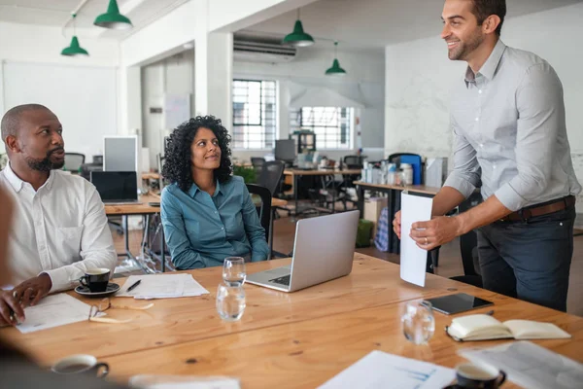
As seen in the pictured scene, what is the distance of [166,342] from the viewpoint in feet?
4.54

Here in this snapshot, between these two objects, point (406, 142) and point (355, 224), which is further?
point (406, 142)

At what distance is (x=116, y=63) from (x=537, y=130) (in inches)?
368

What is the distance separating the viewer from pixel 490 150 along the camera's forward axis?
2064mm

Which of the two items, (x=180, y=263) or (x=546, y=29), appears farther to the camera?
(x=546, y=29)

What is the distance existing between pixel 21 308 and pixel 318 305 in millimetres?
870

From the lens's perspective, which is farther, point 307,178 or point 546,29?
point 307,178

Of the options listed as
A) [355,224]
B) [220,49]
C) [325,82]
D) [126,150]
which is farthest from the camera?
[325,82]

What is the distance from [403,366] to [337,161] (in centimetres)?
1074

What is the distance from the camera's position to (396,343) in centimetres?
138

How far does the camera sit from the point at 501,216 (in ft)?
6.22

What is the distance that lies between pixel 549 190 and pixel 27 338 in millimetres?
1761

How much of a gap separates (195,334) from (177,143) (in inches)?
65.5

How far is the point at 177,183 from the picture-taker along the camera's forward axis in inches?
109

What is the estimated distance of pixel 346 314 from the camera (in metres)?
1.64

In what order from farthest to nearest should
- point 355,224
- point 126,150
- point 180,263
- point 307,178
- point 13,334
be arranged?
1. point 307,178
2. point 126,150
3. point 180,263
4. point 355,224
5. point 13,334

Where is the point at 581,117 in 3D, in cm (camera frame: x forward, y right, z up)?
(695, 375, 100)

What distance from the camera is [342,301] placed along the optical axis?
5.81 feet

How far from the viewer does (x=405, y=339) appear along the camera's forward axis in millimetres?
1406

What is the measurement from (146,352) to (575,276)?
438 cm

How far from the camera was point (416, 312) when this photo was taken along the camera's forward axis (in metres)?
1.37

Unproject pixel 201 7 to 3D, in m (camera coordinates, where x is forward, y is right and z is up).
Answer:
(6.48, -1.08, 2.26)

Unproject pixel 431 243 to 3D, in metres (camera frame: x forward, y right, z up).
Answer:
(1.77, 0.46, -0.16)
